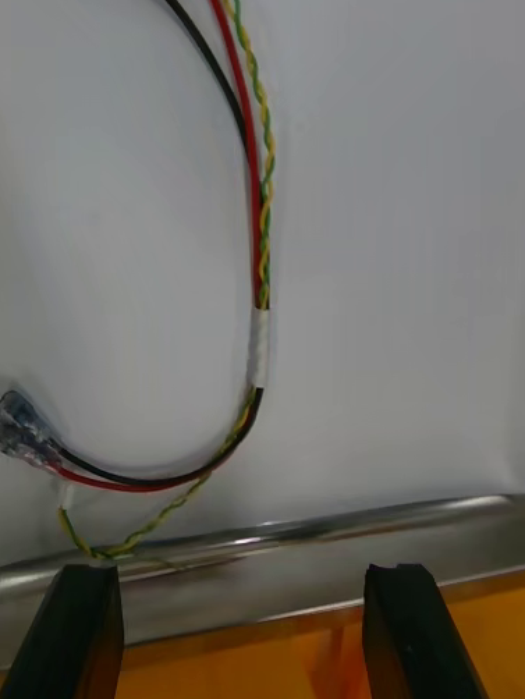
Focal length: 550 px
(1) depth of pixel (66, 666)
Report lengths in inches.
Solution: 3.2 in
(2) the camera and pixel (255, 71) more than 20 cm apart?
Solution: No
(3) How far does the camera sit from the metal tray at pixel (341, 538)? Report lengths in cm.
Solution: 19.3 cm
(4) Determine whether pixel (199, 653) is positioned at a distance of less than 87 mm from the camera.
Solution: No
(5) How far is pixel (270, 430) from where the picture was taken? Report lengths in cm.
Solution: 17.4 cm
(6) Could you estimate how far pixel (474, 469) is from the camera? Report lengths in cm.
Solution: 20.2 cm
